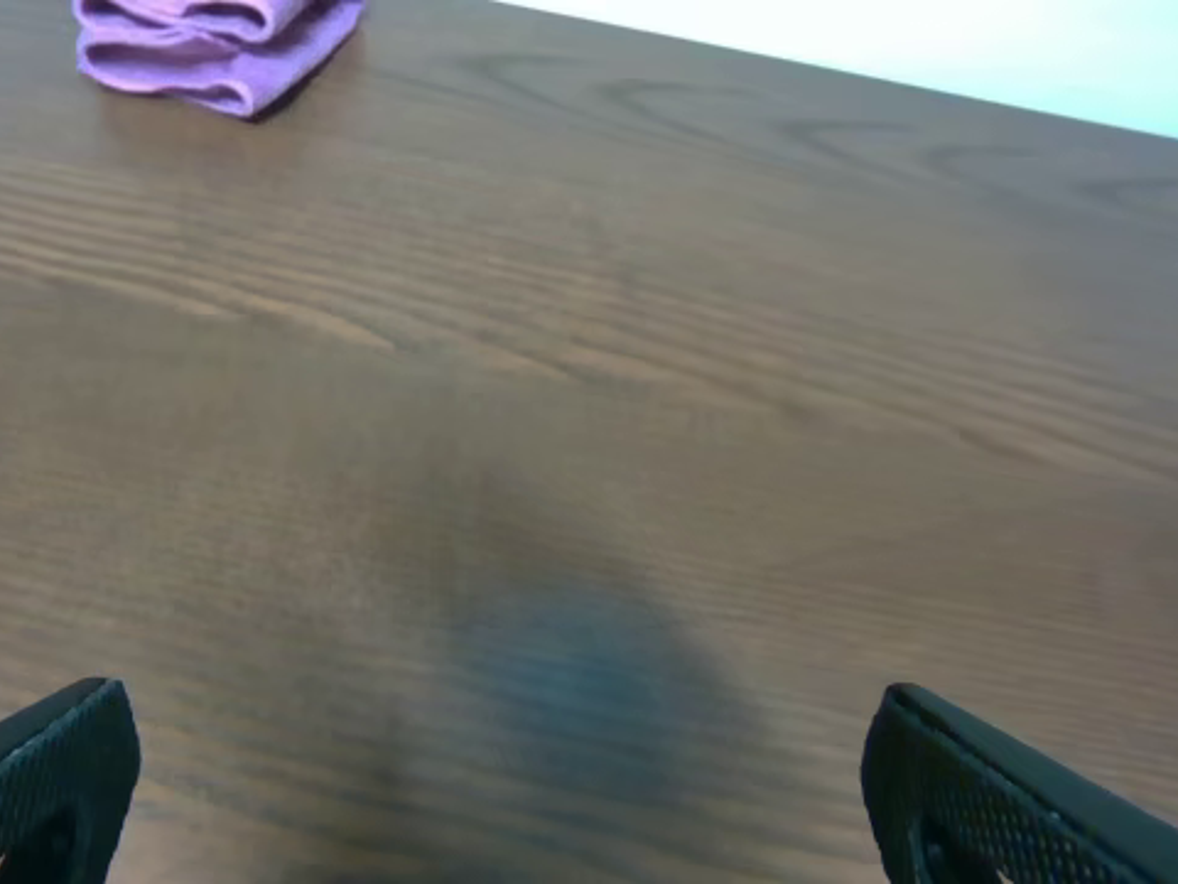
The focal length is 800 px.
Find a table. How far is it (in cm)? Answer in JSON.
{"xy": [735, 369], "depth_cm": 34.2}
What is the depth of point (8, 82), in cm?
39.6
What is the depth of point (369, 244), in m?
0.357
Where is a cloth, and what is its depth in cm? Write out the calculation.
Position in the image: (214, 45)
Opposite edges: (77, 60), (327, 60)
Apparent size = 327 - 77 = 250 px
Actual size ≈ 12.5 cm
Depth = focal length · actual size / apparent size = 800 · 12.5 / 250 = 40.0 cm
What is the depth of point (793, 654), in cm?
25.9
